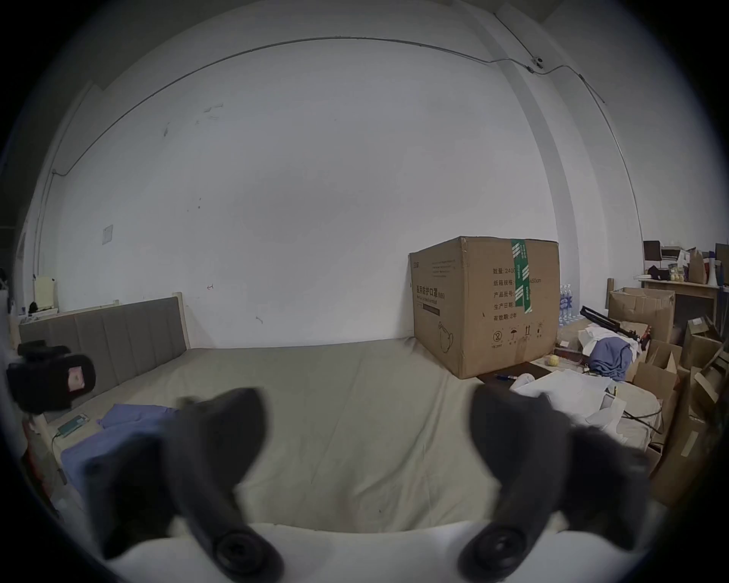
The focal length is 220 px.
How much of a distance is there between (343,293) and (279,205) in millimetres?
654

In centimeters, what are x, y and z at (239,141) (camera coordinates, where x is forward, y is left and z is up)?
(109.0, 86.5, 104.3)

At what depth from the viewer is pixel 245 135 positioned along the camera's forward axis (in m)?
1.092

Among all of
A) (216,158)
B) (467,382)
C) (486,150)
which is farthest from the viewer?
(486,150)

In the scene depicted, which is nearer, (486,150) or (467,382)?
(467,382)

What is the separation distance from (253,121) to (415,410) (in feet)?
6.170

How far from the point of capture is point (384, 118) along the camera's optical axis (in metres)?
1.159

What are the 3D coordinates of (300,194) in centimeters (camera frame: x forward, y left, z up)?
(116.5, 38.0, 58.0)

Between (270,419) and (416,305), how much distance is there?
944mm

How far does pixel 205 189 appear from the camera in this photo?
3.596 ft

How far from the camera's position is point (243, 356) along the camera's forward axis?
1.009 m

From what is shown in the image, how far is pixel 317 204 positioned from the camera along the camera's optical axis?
117.9cm

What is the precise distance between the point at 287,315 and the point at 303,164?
0.927m

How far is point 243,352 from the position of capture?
1070 millimetres

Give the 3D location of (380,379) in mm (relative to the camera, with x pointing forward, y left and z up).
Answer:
(741, -60, -317)

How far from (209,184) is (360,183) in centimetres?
102.5

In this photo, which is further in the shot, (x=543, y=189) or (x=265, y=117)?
(x=543, y=189)

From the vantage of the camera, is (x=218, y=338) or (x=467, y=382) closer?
(x=467, y=382)

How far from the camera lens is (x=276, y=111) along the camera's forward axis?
1.096 metres

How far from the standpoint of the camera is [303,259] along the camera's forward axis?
3.927ft

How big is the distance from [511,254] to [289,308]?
44.65 inches

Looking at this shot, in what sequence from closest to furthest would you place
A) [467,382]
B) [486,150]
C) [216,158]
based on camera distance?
[467,382] → [216,158] → [486,150]

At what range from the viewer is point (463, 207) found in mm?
1242
